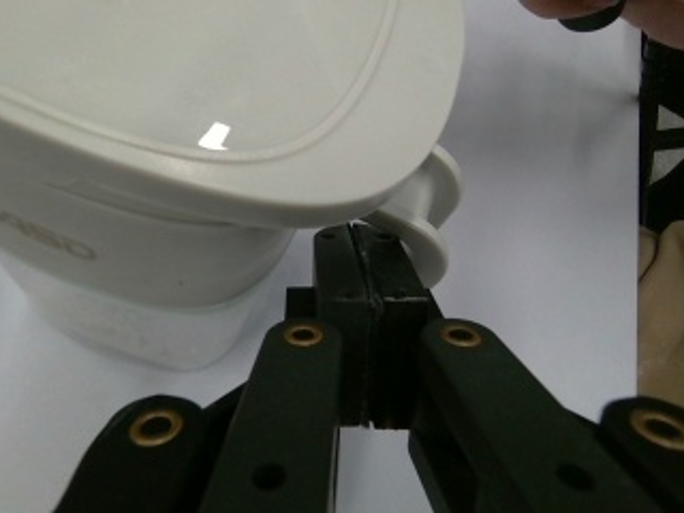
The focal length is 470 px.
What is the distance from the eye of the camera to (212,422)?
0.203 feet

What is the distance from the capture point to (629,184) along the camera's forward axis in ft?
0.862

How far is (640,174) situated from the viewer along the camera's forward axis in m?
0.292

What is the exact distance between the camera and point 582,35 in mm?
307

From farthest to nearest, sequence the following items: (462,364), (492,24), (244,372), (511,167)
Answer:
(492,24), (511,167), (244,372), (462,364)

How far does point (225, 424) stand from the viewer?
2.58 inches

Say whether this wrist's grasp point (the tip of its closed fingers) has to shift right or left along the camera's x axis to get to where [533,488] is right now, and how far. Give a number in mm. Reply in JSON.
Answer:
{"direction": "right", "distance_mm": 19}

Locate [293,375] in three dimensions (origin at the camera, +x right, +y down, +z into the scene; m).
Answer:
(-0.007, 0.017, 0.066)

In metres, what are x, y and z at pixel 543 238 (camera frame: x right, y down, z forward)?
(0.094, -0.009, 0.226)

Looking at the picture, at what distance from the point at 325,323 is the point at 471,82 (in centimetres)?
21.6

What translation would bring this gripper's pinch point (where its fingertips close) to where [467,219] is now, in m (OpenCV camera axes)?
(0.055, -0.019, 0.103)

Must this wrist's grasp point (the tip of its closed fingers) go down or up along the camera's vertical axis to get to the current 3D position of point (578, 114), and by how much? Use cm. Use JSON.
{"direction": "up", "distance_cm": 8.3}

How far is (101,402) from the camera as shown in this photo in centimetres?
13.6

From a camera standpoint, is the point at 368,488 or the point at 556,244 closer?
the point at 368,488

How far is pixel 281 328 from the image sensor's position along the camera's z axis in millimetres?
78

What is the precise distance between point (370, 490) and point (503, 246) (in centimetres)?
12.0

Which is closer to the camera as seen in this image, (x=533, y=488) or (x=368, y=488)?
(x=533, y=488)

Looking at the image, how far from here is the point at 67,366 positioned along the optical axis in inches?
5.39

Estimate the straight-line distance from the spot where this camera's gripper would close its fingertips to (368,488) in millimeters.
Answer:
85

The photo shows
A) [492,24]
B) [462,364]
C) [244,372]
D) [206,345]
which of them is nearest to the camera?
[462,364]

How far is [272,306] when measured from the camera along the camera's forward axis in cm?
16.7

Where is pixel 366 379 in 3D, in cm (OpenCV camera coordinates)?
(0.4, 2.3, 8.6)

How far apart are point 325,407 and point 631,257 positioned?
0.761ft

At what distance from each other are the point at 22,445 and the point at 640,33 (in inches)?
16.28

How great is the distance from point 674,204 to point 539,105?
21.4 centimetres

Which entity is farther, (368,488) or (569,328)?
(569,328)
